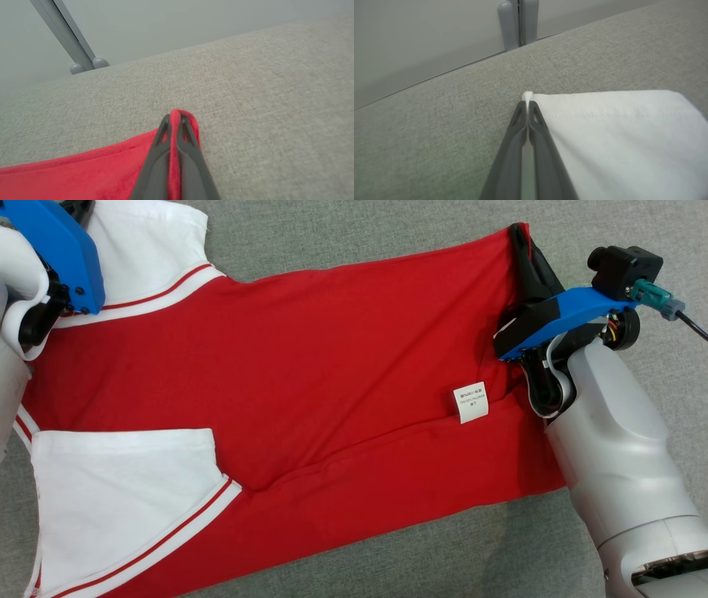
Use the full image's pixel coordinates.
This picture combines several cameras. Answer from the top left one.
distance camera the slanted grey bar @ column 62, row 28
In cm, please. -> Roughly 43.7 cm from the viewpoint.
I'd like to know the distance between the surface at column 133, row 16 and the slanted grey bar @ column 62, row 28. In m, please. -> About 0.181 m apart.
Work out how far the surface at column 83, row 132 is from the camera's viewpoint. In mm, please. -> Maybe 133 mm.
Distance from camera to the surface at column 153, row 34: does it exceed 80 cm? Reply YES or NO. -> NO
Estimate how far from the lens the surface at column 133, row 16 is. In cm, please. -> Close to 43.2 cm.
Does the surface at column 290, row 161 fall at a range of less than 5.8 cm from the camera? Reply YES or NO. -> NO
